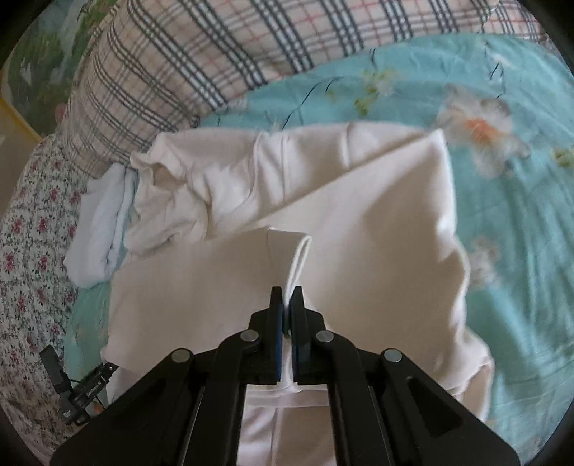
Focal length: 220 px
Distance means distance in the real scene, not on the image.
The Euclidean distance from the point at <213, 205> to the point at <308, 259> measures 13.3 cm.
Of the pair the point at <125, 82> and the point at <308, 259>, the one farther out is the point at <125, 82>.
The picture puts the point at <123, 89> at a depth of 26.6 cm.
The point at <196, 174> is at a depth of 25.1 cm.
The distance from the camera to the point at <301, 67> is 25.2 cm.
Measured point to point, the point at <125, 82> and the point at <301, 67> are 32.6 cm apart.
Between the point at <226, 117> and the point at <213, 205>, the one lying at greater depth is the point at <226, 117>.
